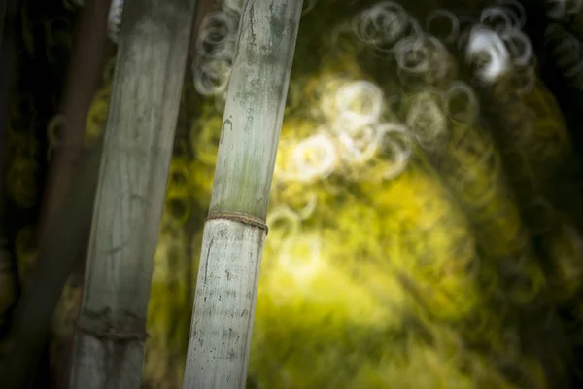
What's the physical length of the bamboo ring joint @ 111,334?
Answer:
My estimate is 0.09m.
